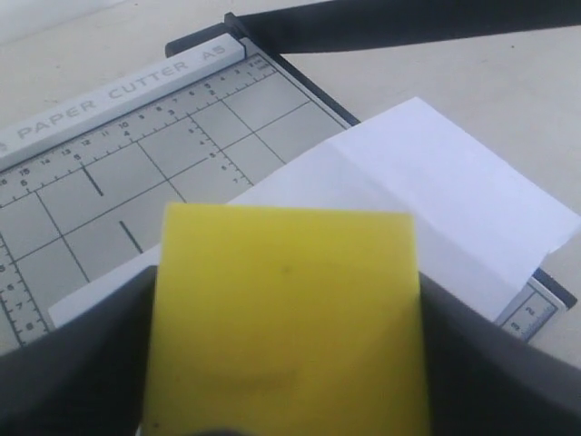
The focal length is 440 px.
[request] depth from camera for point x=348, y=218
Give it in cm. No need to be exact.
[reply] Around 11 cm.
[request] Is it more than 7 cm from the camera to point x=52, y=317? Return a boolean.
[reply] true
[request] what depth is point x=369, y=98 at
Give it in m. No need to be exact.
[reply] That's 0.30 m.
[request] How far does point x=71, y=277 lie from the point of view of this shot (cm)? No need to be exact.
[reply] Roughly 18 cm.
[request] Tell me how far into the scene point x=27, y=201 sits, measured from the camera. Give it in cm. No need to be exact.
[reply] I'd say 20 cm.
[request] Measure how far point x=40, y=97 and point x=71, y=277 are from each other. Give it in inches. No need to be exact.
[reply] ~7 in
